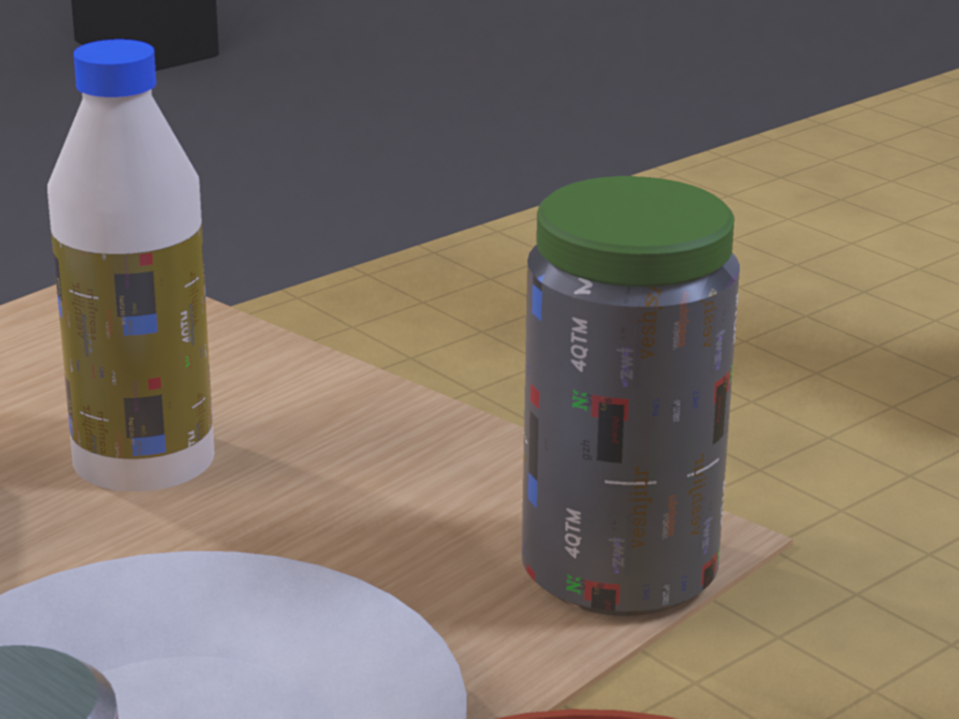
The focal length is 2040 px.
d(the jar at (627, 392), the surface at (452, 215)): 200cm
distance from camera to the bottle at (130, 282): 78cm
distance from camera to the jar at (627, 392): 70cm
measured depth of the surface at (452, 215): 268cm
